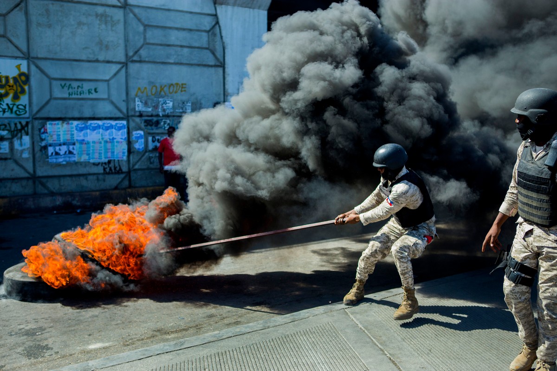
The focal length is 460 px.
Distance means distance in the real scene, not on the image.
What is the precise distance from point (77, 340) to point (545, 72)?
24.9ft

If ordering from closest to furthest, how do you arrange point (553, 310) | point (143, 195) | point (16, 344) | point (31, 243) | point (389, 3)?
point (553, 310)
point (16, 344)
point (31, 243)
point (389, 3)
point (143, 195)

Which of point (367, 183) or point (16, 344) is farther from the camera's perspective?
point (367, 183)

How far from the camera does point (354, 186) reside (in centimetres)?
632

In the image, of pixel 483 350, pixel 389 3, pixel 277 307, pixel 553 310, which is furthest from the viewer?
pixel 389 3

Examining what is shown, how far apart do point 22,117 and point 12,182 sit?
4.81 feet

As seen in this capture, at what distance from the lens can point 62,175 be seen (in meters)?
10.8

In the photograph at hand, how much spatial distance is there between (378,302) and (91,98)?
9028mm

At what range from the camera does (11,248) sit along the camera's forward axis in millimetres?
7309

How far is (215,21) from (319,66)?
24.7ft

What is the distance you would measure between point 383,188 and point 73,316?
344 cm

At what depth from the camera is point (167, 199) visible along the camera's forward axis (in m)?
5.83

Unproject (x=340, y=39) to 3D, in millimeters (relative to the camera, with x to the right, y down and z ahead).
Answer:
(831, -1964, 6203)

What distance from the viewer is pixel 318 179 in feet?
19.6

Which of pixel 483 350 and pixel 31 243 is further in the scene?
pixel 31 243

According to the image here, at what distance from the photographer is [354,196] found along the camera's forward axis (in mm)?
6453

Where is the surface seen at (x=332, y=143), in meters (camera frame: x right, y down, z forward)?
(0.69, -0.54, 5.91)

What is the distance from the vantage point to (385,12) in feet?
31.2

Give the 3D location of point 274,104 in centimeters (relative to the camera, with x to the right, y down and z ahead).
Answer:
(-6, -110, 627)

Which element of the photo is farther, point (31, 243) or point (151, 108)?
point (151, 108)

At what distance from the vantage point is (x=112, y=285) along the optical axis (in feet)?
17.5

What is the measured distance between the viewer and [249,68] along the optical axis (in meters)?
6.65

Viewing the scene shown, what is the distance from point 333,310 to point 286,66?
3.26m
